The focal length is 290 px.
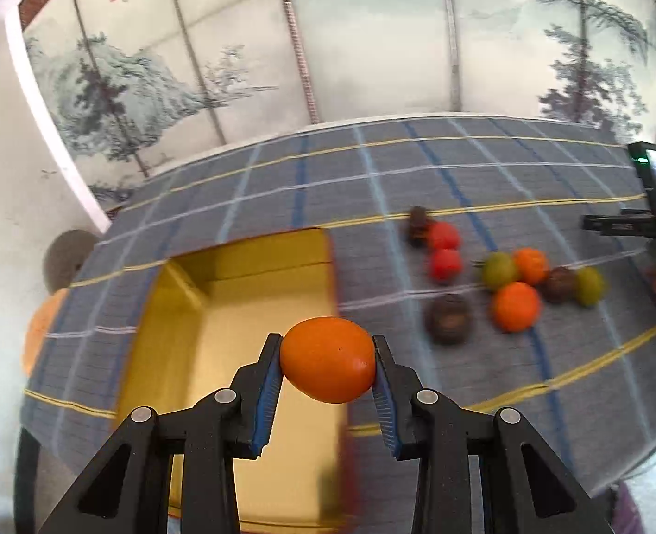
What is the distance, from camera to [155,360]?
0.725ft

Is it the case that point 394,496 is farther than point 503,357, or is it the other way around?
point 503,357

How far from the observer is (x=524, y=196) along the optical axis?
308mm

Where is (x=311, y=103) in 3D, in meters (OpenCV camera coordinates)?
(-0.053, -0.545, 0.837)

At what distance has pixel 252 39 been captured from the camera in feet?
2.33

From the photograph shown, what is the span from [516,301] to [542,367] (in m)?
0.06

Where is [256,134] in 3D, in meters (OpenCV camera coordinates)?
(-0.285, -0.531, 1.029)

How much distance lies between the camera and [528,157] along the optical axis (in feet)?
1.23

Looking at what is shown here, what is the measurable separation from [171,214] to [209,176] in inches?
4.64

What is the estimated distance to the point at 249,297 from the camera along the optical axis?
276 mm

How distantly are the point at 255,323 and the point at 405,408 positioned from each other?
202 millimetres

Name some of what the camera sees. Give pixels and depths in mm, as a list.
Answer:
- gold box [240,325]: 255 mm
- painted folding screen [324,47]: 688 mm

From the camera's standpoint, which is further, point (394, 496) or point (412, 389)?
point (394, 496)

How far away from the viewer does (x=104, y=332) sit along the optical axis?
277mm

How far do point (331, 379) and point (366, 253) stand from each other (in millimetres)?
207

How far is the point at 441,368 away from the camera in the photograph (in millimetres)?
194

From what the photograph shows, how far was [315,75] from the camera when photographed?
76.2 centimetres
